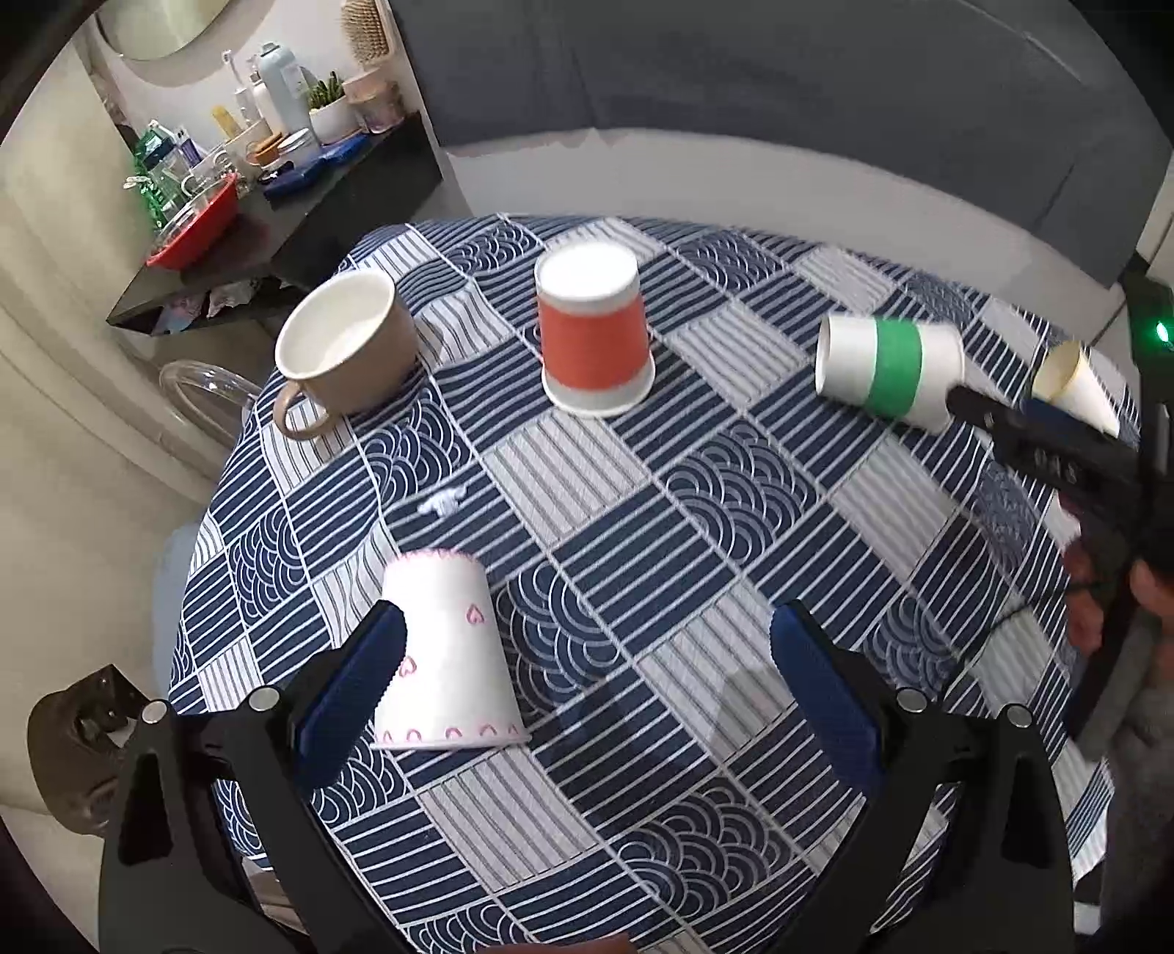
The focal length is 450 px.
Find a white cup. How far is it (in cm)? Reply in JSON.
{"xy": [450, 693], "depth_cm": 16.1}
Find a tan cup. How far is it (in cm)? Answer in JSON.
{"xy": [340, 365], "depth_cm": 24.0}
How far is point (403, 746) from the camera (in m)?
0.15
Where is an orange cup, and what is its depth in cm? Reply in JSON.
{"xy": [596, 362], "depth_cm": 24.3}
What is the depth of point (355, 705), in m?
0.08
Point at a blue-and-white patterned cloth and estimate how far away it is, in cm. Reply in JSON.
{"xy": [674, 806], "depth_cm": 18.1}
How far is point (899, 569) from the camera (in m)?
0.22
